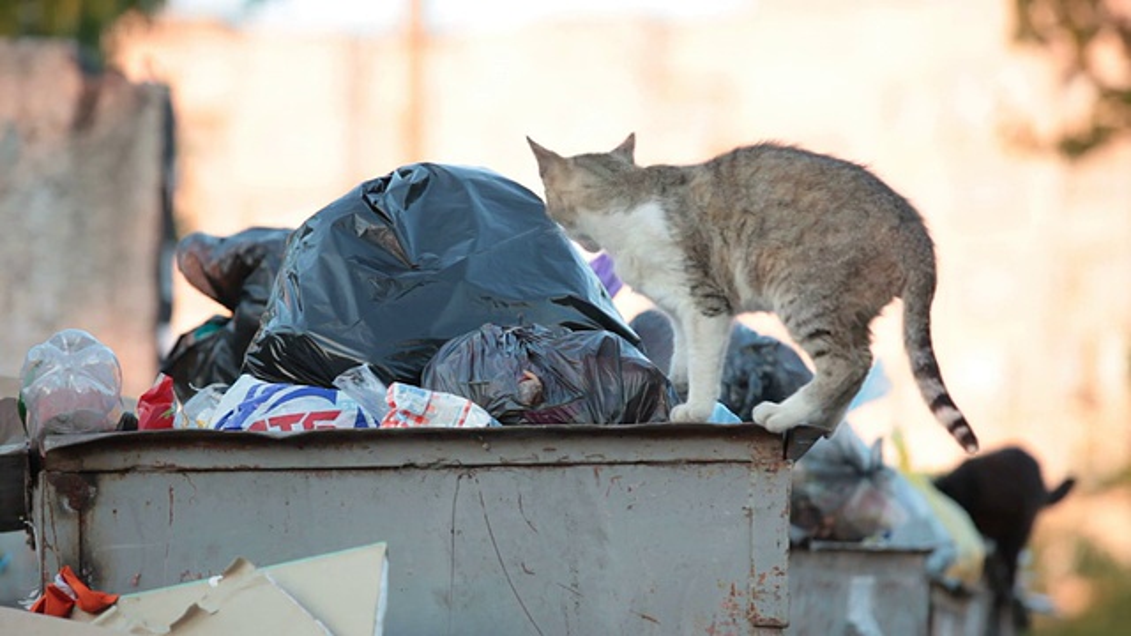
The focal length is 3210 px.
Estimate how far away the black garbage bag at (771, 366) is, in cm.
812.5
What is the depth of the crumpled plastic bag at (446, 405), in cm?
543.4
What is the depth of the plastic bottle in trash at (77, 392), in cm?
566.4
